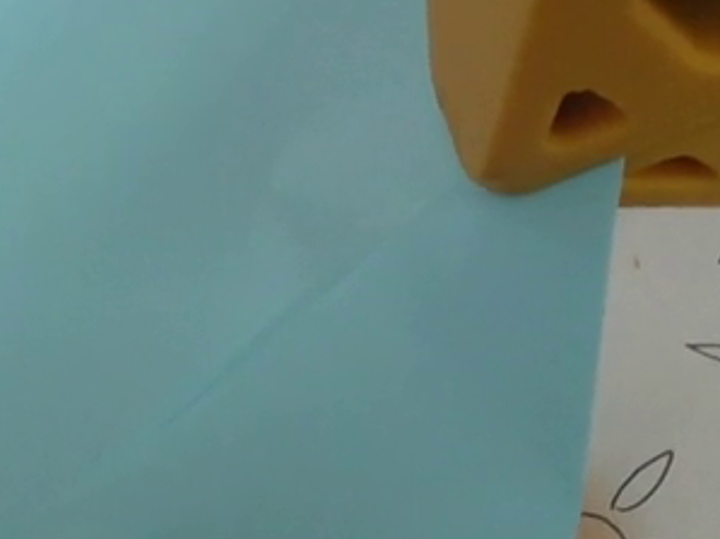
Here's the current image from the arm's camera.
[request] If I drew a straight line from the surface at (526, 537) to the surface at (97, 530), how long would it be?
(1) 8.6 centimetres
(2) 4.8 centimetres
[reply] 2
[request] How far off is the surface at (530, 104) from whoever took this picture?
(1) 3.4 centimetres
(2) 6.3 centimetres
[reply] 2
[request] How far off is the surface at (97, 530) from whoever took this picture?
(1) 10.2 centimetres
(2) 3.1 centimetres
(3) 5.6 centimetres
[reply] 1
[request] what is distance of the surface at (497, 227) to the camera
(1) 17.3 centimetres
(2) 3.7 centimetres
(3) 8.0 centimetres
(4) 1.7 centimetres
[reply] 3
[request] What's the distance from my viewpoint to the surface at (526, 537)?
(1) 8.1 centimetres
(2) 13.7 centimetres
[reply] 1
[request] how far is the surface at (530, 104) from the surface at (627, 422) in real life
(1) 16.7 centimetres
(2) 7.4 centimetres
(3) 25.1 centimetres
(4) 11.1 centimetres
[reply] 2
